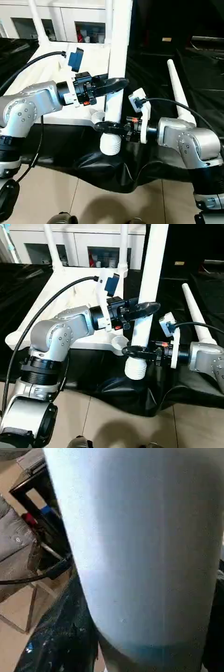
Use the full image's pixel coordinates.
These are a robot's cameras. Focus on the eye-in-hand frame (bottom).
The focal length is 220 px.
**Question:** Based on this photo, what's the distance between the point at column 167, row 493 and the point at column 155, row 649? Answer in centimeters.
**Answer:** Roughly 4.8 cm.

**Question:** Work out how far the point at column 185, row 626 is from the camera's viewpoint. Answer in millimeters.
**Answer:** Roughly 63 mm.

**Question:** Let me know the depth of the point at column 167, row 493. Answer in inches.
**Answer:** Roughly 1.7 in.

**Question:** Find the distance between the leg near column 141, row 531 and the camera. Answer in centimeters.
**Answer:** Roughly 4.7 cm.

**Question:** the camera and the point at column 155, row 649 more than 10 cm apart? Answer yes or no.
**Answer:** No.

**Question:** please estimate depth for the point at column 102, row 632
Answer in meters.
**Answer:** Roughly 0.071 m.

